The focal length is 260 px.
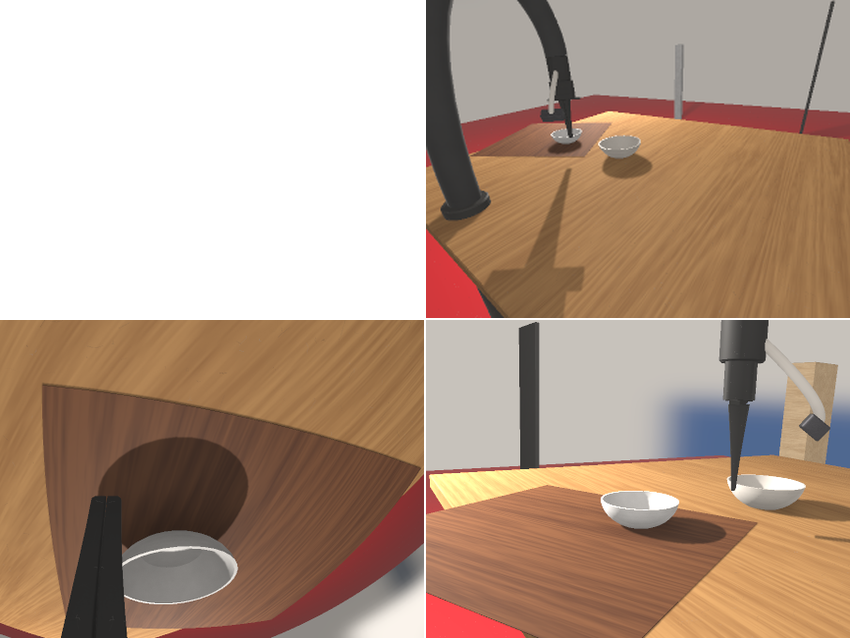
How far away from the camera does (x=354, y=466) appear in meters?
0.23

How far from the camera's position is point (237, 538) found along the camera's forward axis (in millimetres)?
260

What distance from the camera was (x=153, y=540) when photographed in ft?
0.63

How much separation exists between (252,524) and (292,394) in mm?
129

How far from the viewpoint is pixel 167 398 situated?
148 millimetres

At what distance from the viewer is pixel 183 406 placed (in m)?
0.15

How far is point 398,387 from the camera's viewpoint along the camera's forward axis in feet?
0.61

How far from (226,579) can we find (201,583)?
1.29 inches

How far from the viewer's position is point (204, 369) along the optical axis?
0.465 ft

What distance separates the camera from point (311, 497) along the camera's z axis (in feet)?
0.80

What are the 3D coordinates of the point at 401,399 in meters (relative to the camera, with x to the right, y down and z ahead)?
(0.182, -0.066, 0.195)

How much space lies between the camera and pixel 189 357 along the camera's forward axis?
0.443 ft

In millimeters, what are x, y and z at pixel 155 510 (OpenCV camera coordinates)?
(-45, 26, 208)

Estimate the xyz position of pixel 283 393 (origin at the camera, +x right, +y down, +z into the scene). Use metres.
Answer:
(0.049, -0.055, 0.165)
